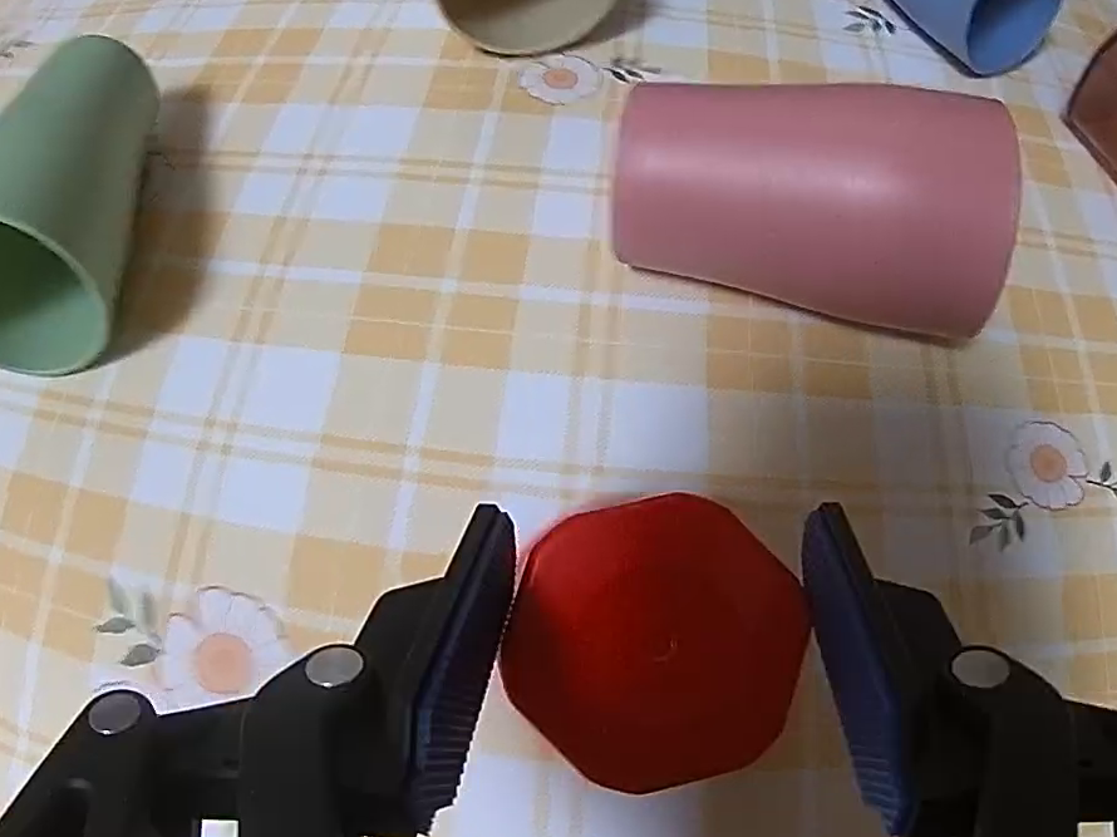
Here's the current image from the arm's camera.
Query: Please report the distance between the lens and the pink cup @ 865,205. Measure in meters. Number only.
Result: 0.188
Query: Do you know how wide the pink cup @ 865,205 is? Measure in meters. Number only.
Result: 0.062
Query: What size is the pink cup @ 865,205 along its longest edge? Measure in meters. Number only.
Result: 0.105
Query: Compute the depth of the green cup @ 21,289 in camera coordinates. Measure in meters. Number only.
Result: 0.195
